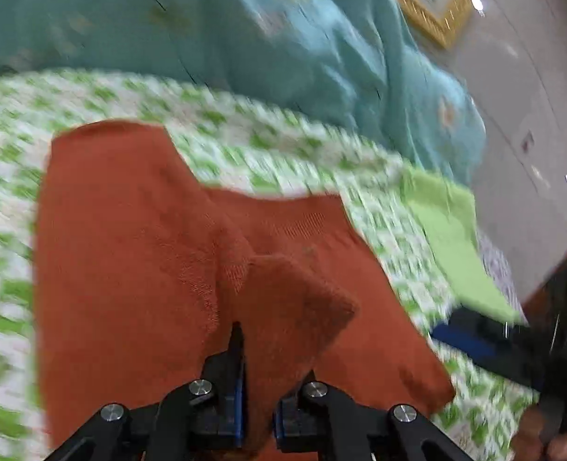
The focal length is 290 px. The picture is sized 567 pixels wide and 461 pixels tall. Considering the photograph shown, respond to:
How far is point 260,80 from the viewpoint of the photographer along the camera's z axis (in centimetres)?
40.9

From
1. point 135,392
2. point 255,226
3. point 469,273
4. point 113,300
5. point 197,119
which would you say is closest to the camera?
point 135,392

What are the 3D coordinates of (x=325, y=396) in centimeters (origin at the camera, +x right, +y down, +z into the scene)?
(1.3, 4.7, 7.3)

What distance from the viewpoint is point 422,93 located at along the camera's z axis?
1.808 ft

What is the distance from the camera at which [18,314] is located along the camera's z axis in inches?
4.84

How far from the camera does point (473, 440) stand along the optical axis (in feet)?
0.65

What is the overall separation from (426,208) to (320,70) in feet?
1.23

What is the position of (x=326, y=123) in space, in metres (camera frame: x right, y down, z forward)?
(0.078, -0.191, 0.492)

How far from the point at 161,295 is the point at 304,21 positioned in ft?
1.42

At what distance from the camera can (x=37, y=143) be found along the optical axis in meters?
0.23

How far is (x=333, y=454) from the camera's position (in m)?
0.05

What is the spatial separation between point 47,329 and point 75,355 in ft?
0.09

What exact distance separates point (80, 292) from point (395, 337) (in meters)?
0.26

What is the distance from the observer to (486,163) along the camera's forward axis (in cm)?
100.4

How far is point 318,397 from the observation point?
73mm

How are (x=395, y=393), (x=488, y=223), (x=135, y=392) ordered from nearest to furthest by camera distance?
(x=135, y=392) < (x=395, y=393) < (x=488, y=223)

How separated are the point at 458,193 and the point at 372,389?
636 millimetres

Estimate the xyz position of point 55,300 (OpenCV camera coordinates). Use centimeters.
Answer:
(-15.0, 4.3, 14.4)

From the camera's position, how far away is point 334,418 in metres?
0.06

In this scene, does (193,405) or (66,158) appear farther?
(66,158)

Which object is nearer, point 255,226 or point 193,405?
point 193,405

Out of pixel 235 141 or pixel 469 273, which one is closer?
pixel 235 141

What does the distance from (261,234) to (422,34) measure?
0.78 metres
